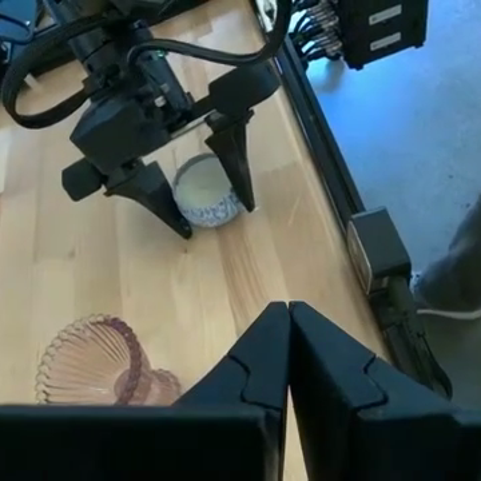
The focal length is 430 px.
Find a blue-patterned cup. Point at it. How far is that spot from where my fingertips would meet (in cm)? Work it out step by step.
Where the fingertips would meet: pixel (284, 320), depth ≈ 11.0 cm
Blue-patterned cup: pixel (207, 195), depth ≈ 36.7 cm
Ahead = object depth - fingertip depth = 36.7 - 11.0 = 25.7 cm
Right of the fingertips ≈ -4.1 cm
Down from the fingertips ≈ -6.1 cm
Total distance = √(ahead² + right² + down²) = √(25.7² + (-4.1)² + (-6.1)²) = 26.7 cm
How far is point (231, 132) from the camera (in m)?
0.323
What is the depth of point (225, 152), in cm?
33.5
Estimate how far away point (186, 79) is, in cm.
49.0
